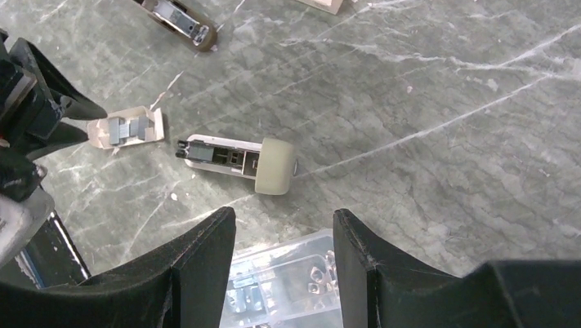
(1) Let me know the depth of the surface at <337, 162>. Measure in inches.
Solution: Around 10.9 inches
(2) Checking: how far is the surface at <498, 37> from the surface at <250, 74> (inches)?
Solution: Around 7.5 inches
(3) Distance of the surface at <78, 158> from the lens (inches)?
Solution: Around 15.1 inches
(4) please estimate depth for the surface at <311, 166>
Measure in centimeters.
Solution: Around 28.5 centimeters
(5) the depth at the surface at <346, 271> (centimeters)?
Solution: Around 10.5 centimeters
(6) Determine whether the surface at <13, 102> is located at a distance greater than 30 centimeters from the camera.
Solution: No
